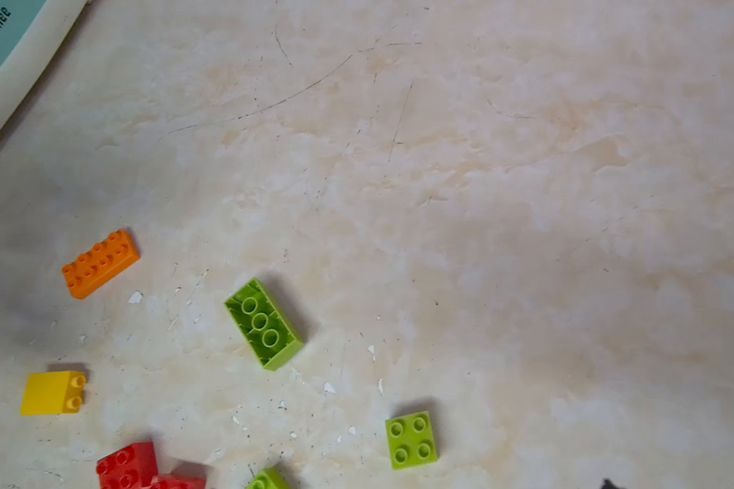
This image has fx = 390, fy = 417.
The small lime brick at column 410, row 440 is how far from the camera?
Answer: 10.8 in
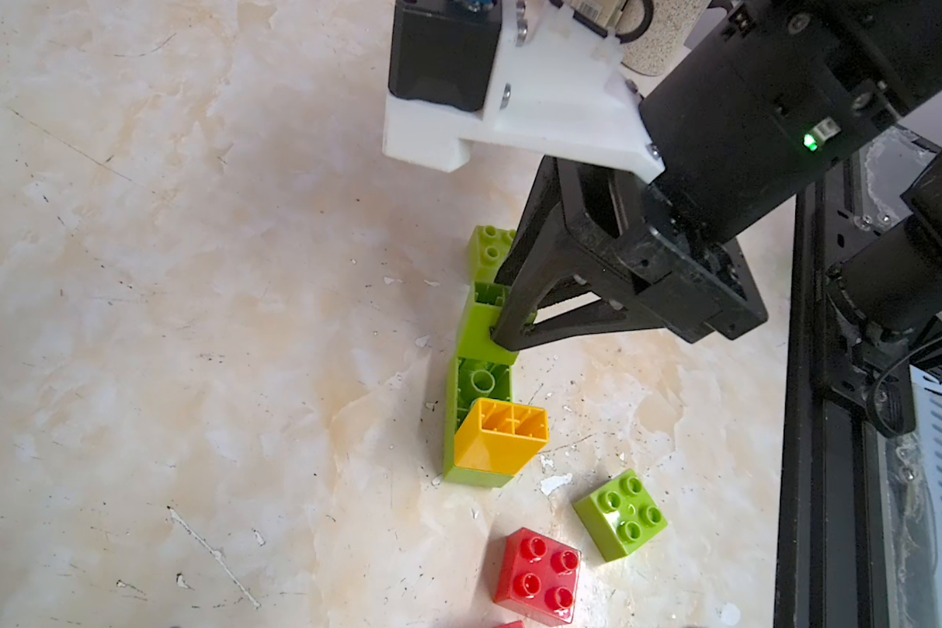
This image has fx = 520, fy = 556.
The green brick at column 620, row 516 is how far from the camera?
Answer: 10.4 in
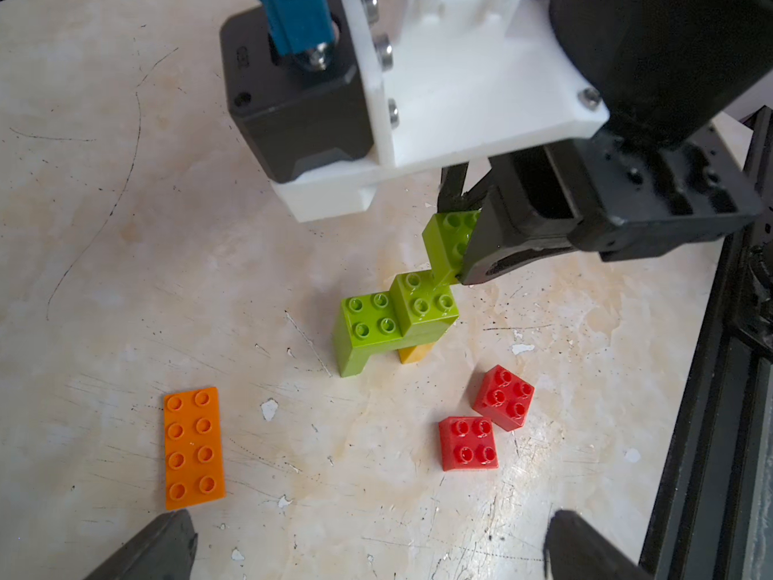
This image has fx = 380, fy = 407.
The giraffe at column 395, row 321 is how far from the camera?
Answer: 9.3 in
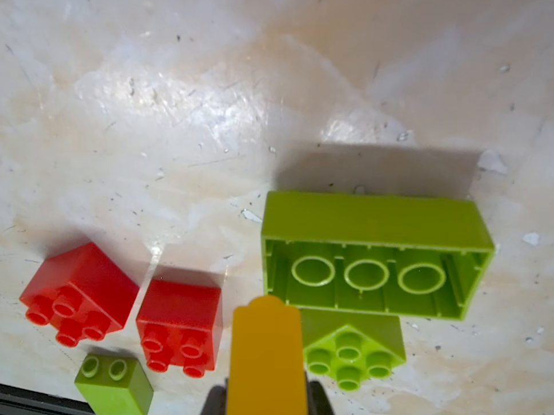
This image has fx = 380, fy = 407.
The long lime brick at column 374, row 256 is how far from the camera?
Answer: 4.5 in
